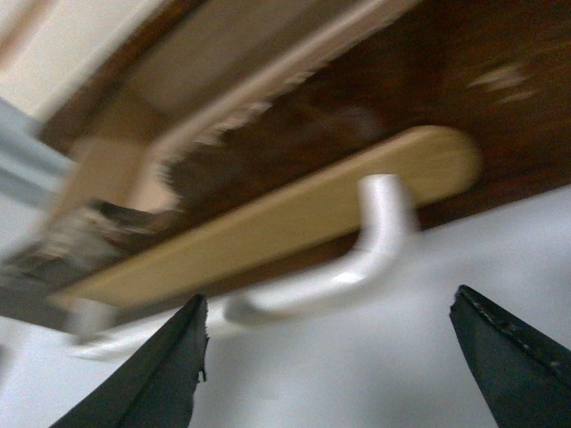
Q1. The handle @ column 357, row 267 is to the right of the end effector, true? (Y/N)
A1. Y

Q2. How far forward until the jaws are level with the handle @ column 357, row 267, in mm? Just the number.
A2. 10

